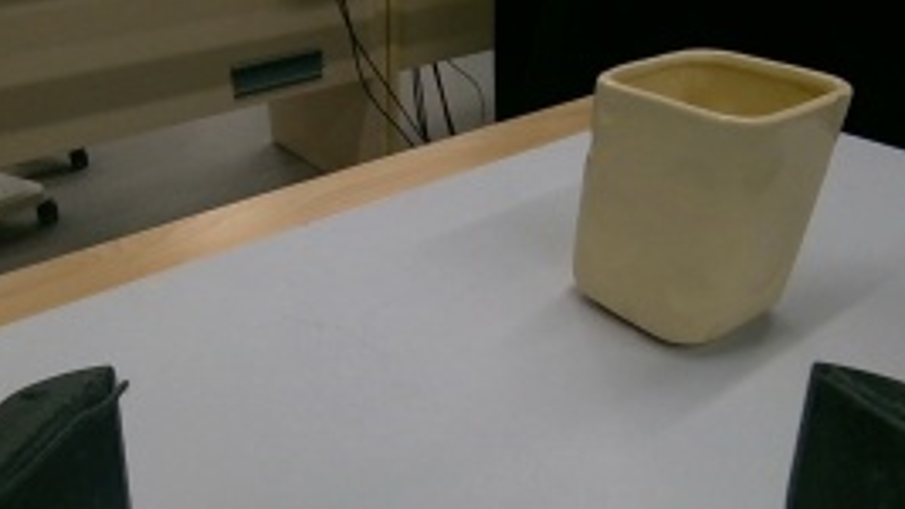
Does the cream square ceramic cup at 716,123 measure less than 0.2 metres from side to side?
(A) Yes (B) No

A

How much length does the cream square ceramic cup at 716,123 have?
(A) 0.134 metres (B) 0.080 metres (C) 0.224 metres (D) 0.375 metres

A

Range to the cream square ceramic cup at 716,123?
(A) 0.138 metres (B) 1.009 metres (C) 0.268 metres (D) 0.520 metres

C

